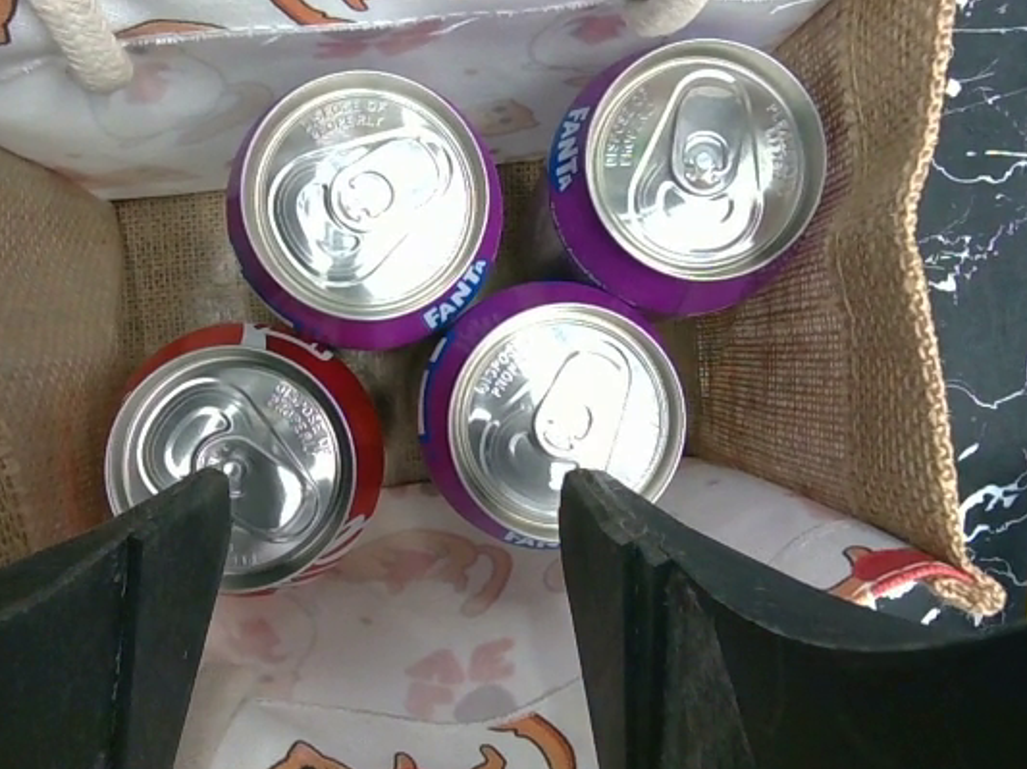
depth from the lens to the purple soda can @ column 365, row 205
About 163 millimetres from the camera.

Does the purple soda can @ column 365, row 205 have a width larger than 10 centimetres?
No.

